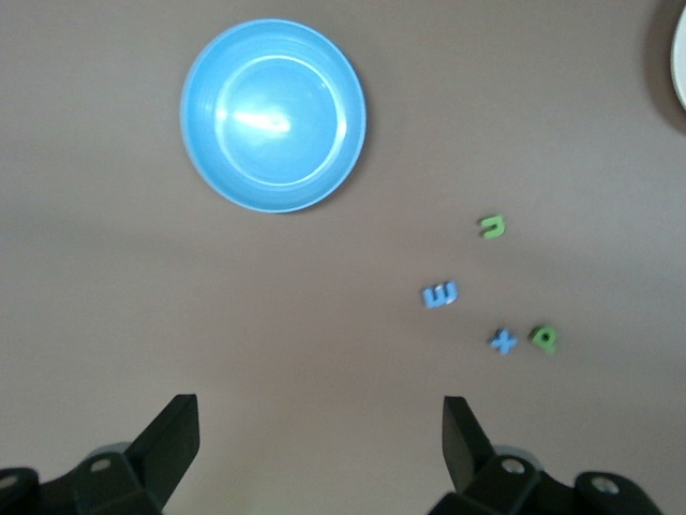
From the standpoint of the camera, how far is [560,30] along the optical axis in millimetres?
438

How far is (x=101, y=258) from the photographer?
50.7cm

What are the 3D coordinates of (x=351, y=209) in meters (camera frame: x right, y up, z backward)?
(0.005, 0.061, -0.485)

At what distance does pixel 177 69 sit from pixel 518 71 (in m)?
0.375

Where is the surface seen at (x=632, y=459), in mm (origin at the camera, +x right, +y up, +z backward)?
(375, -258, -538)

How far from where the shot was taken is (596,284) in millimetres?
495

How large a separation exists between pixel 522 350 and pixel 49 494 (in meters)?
0.509

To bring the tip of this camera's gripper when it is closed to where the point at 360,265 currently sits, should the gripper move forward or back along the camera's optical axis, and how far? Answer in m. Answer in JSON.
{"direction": "forward", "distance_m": 0.334}

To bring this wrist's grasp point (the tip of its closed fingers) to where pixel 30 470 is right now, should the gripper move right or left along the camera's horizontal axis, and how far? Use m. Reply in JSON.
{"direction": "left", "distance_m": 0.066}

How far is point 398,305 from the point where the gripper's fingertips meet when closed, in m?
0.351

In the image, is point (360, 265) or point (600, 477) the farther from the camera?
point (360, 265)

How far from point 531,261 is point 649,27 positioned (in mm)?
271

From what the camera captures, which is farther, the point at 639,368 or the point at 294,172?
the point at 639,368

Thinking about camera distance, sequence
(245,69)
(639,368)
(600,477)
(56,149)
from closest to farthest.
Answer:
(600,477), (245,69), (56,149), (639,368)

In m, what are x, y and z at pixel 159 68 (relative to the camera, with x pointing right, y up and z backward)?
(-0.209, 0.216, -0.460)

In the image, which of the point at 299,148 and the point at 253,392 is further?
the point at 253,392

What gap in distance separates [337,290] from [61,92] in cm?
38.8

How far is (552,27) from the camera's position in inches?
17.24

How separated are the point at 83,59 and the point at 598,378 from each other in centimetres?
71.8

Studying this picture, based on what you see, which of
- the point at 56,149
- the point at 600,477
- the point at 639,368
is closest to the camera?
the point at 600,477

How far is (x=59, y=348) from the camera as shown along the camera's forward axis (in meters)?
0.534

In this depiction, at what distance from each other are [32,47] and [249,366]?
1.443 feet

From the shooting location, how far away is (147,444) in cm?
11.6

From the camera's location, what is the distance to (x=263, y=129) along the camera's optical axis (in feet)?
1.520

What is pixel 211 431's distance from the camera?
0.551m

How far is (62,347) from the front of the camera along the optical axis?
0.534 meters

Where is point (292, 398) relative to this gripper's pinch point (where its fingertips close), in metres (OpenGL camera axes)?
(-0.060, -0.114, -0.373)
